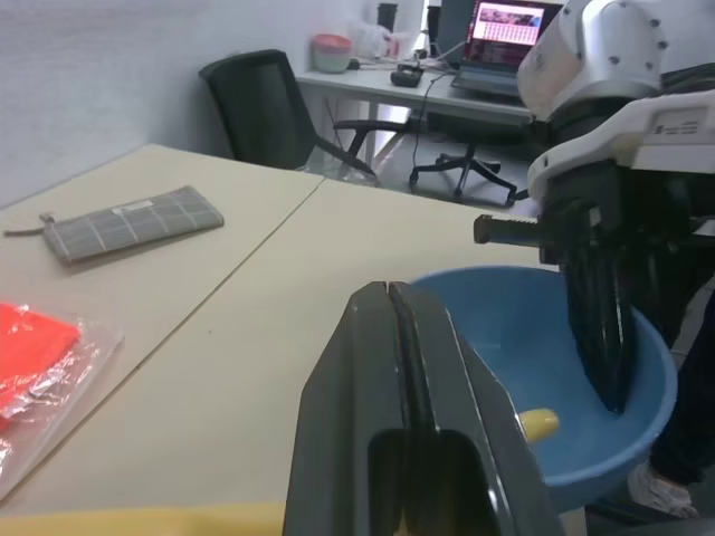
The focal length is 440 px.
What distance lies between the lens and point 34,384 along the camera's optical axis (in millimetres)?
336

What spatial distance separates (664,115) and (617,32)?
107 mm

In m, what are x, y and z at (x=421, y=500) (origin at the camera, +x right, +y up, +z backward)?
(0.009, -0.032, -0.061)

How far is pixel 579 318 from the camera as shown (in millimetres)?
210

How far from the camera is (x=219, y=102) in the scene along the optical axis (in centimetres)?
92.3

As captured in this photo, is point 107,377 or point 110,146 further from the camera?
point 110,146

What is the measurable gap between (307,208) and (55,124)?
383mm

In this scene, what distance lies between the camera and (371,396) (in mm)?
60

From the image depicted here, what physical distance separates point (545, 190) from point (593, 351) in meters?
0.090

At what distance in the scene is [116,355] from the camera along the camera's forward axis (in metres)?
0.381

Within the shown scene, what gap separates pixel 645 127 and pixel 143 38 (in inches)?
32.46

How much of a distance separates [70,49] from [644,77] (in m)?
0.725

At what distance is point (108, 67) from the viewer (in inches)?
27.41

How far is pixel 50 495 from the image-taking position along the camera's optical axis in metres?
0.280

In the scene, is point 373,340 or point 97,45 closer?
point 373,340

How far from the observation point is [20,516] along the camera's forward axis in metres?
0.268

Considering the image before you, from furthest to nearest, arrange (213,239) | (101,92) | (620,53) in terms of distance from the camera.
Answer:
(101,92)
(213,239)
(620,53)

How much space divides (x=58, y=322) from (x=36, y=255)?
149mm

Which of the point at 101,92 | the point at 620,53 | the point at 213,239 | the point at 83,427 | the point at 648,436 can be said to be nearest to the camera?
the point at 648,436

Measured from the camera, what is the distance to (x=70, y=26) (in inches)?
24.50

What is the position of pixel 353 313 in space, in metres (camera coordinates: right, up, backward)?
(-0.001, -0.008, -0.077)

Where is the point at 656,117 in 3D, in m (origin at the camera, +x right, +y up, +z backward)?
(0.118, 0.060, -0.172)

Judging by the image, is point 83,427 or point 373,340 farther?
point 83,427
